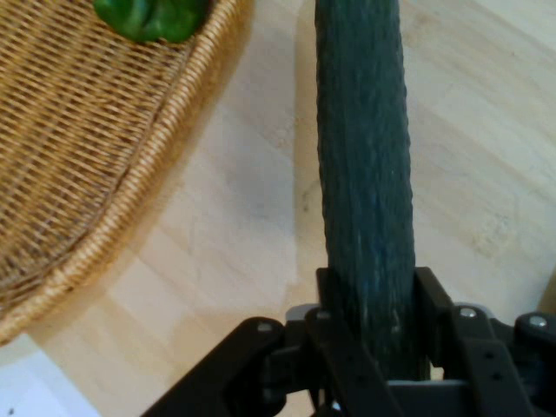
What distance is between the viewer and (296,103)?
0.306 m

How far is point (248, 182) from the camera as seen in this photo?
0.295 m

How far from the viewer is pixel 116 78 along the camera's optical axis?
12.35 inches

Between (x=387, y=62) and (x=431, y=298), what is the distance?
0.255 ft

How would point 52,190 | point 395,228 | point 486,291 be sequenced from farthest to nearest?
point 52,190
point 486,291
point 395,228

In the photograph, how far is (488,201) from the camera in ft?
0.915

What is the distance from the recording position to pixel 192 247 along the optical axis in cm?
28.7

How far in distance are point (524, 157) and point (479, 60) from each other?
0.205ft

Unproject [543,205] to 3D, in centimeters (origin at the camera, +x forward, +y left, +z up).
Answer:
(27.6, -13.8, 0.1)

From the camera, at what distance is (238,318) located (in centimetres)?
27.3

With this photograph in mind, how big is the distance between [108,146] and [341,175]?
0.584 ft

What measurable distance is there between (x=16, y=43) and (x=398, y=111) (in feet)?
0.865

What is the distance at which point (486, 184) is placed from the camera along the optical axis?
0.282 m

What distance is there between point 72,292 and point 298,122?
0.153 m

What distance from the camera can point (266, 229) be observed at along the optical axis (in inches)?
11.26

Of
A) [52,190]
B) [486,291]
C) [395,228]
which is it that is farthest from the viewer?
[52,190]

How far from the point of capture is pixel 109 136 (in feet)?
0.994

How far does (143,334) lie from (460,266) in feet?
0.550

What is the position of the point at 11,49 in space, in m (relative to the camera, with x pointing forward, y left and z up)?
(0.327, 0.165, 0.098)

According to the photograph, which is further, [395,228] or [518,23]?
[518,23]

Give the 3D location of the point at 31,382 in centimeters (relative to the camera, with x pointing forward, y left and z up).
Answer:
(27.4, 12.7, -9.0)

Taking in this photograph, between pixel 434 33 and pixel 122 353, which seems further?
pixel 434 33

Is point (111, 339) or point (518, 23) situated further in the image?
point (518, 23)
